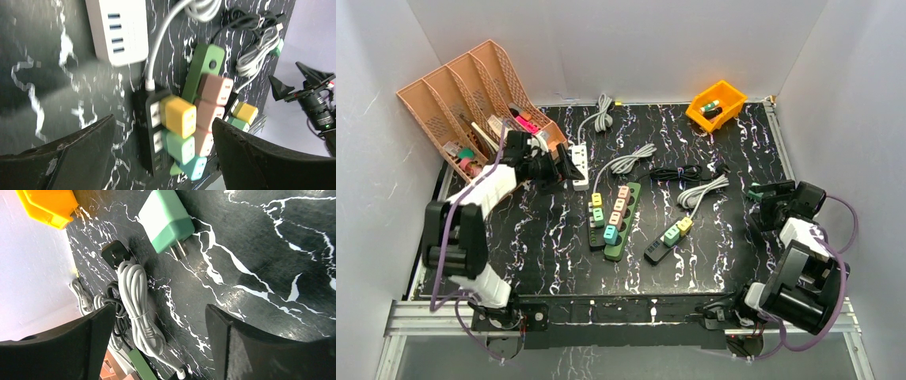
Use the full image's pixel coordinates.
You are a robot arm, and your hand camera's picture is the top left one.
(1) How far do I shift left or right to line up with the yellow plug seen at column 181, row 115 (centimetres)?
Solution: 2.2 cm right
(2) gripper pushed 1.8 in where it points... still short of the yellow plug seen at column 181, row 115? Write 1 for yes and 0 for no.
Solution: 0
